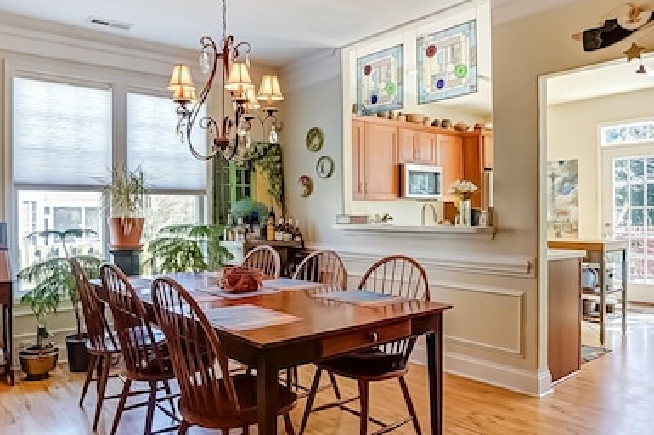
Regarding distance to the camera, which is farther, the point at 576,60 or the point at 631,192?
the point at 631,192

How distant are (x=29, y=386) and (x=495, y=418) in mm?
3154

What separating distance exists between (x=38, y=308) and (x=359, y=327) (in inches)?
114

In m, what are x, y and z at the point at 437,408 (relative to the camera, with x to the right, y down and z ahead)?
(0.53, 0.93, 2.61)

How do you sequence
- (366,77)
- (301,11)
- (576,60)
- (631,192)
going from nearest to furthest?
(576,60) → (301,11) → (366,77) → (631,192)

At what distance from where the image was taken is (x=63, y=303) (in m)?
4.40

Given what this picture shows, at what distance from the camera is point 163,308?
212cm

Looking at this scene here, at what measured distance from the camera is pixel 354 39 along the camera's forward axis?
4.72 m

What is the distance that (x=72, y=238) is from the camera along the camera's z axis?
14.6 feet

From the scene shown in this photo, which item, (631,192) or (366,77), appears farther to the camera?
(631,192)

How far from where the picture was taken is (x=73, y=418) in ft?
10.4

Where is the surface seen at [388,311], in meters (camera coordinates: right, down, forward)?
(0.28, 0.44, 2.50)

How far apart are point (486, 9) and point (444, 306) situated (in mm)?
2525

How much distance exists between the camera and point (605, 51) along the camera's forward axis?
10.7 feet

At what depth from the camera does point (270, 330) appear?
214cm

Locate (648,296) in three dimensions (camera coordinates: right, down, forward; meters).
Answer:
(4.01, 0.99, 6.88)

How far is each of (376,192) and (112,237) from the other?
8.69 feet

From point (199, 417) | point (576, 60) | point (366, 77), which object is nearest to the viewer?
point (199, 417)

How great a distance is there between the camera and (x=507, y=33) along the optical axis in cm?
375

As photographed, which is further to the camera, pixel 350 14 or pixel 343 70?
pixel 343 70

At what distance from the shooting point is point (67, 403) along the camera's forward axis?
3.40 metres

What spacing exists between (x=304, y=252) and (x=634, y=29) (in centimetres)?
325

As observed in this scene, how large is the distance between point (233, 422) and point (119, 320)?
0.93 metres
